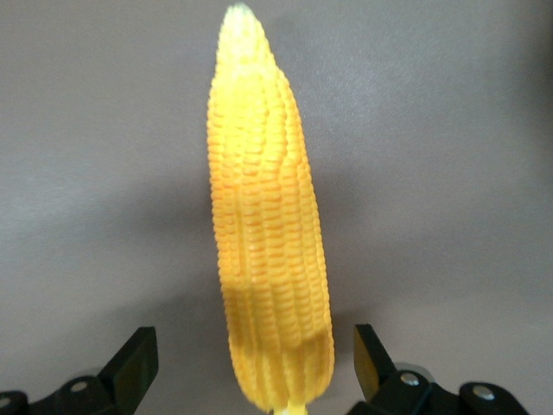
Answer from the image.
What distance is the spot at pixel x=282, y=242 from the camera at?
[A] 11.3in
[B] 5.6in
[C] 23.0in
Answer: [B] 5.6in
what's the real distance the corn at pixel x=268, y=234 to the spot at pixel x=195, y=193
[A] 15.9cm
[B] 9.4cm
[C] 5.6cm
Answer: [C] 5.6cm
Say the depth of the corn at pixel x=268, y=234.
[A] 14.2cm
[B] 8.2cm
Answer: [A] 14.2cm
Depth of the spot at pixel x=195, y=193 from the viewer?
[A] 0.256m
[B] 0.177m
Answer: [B] 0.177m
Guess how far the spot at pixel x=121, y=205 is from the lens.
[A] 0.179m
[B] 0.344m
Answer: [A] 0.179m
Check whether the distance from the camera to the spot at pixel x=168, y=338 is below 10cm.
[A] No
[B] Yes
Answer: [A] No
